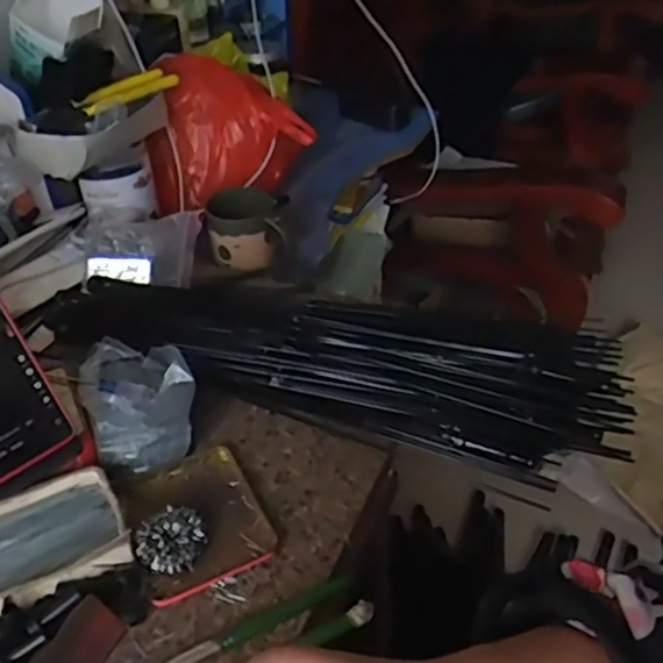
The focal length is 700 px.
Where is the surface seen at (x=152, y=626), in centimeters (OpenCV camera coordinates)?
(-12.5, 20.7, 49.1)

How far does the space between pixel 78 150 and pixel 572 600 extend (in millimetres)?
702

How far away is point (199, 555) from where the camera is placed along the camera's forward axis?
526 millimetres

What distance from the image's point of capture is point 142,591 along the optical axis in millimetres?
504

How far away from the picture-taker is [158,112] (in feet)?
3.01

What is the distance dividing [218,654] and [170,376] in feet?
0.78

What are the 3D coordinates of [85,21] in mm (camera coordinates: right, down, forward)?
(-316, -398, 899)

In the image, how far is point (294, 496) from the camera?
575mm

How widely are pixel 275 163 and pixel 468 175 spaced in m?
0.60

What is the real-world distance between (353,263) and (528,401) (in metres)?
0.72

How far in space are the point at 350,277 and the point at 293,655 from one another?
1092 mm

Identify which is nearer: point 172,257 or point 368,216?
point 172,257

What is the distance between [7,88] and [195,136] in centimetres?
23.4

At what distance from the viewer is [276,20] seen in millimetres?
1383

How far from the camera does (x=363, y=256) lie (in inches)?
49.54

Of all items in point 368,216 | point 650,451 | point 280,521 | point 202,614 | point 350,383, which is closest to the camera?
point 202,614

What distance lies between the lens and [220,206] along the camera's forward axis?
2.820 feet

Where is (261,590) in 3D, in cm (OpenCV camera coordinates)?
(-5.1, 18.9, 51.0)

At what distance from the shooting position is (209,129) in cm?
94.3

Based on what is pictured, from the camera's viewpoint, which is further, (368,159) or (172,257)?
(368,159)

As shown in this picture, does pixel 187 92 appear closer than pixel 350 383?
No

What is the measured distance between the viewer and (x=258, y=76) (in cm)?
110.8

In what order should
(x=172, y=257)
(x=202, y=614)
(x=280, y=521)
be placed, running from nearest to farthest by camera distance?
(x=202, y=614)
(x=280, y=521)
(x=172, y=257)
